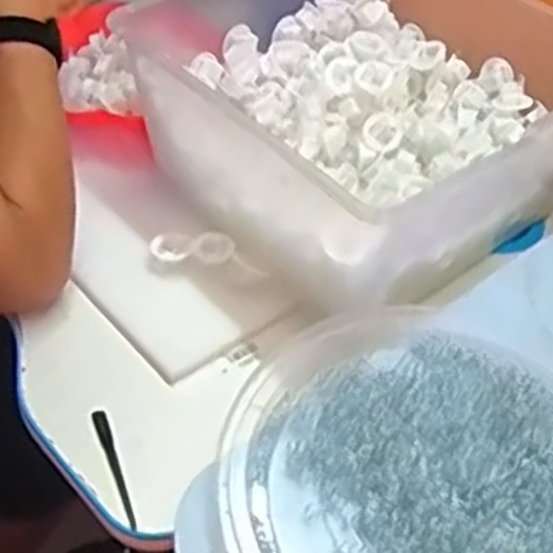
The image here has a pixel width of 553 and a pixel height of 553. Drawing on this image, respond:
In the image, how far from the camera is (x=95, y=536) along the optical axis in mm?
1224

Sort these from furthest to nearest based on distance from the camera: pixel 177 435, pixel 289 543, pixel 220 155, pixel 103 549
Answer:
pixel 103 549, pixel 220 155, pixel 177 435, pixel 289 543

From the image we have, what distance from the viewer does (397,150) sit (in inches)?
29.35

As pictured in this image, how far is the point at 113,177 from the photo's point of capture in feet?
2.488

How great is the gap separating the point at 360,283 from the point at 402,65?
0.260 metres

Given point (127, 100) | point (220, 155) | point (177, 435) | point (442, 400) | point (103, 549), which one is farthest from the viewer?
point (103, 549)

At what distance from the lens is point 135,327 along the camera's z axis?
687 millimetres

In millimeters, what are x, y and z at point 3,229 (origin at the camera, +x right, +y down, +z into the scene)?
(-190, -33, 612)

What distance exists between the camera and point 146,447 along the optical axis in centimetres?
58.8

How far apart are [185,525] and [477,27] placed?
1.652 feet

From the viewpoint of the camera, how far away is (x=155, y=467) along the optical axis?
0.584 m

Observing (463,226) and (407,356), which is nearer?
(407,356)

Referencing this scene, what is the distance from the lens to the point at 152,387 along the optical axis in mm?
605

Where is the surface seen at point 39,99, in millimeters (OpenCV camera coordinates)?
(-173, -129, 634)

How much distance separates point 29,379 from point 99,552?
2.207 feet

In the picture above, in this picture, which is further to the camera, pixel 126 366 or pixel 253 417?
pixel 126 366

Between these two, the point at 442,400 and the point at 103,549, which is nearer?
the point at 442,400

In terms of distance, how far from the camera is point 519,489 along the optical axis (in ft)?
1.531

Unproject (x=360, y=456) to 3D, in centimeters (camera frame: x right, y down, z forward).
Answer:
(4.5, 9.5, 47.4)

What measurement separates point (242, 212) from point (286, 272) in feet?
0.197

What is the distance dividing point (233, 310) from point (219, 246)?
2.11 inches

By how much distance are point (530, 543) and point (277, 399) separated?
15.1 cm

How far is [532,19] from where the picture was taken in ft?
2.384
